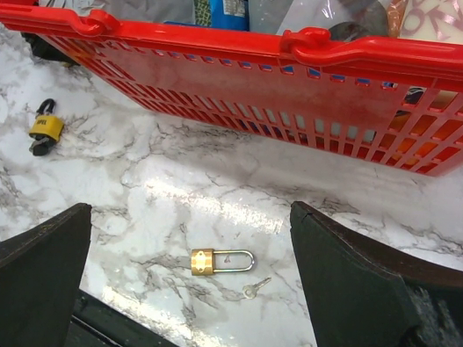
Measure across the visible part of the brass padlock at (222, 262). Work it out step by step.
Actual span ≈ 7.2 cm
Edges: (191, 262), (254, 262)
Span in pixels = 254 − 191 = 63 px
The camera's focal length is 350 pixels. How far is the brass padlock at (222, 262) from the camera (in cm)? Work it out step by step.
Distance from the camera = focal length × actual span / span in pixels = 350 × 7.2 / 63 = 40.0 cm
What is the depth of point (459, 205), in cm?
33.9
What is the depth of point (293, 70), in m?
0.232
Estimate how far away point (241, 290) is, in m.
0.382
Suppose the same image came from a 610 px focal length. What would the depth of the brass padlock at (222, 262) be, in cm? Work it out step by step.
Distance from the camera = focal length × actual span / span in pixels = 610 × 7.2 / 63 = 69.7 cm
